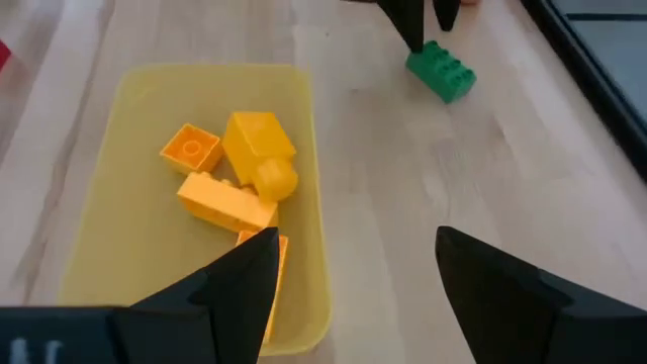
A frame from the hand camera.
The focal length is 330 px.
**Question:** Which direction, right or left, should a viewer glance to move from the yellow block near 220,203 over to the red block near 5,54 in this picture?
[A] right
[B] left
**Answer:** B

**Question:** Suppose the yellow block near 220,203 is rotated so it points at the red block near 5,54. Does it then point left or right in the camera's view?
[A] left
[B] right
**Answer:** A

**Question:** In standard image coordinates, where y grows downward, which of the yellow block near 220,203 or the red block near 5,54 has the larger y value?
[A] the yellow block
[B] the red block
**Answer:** A

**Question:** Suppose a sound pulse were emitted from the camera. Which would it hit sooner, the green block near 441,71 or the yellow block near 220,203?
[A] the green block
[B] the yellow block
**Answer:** B

